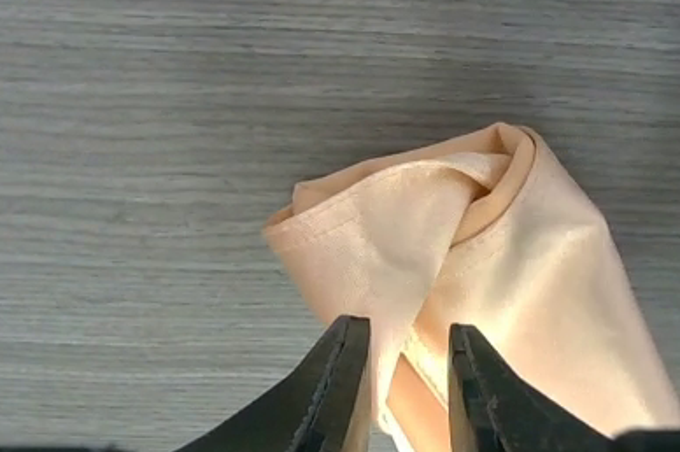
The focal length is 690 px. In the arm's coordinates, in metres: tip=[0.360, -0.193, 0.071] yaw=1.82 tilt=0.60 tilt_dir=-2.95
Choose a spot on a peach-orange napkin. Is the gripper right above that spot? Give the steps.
Peach-orange napkin: at (474, 230)
Spot straight below the gripper: (404, 308)
Error right in the image ~ 0.016 m
Error up in the image ~ 0.019 m
Image right, in the arm's axes = (cos(yaw), sin(yaw)) = (cos(1.82), sin(1.82)) = (-0.247, 0.969)
Image up, in the arm's axes = (-sin(yaw), cos(yaw)) = (-0.969, -0.247)
Move = error right * image right + error up * image up = 0.016 * (-0.247, 0.969) + 0.019 * (-0.969, -0.247) = (-0.022, 0.011) m
Target = tip + move = (0.360, -0.193) + (-0.022, 0.011) = (0.338, -0.182) m
Length of the move = sqrt((-0.022)**2 + 0.011**2) = 0.025 m
Lined up (within 0.02 m)? 0.025 >= 0.02, so no
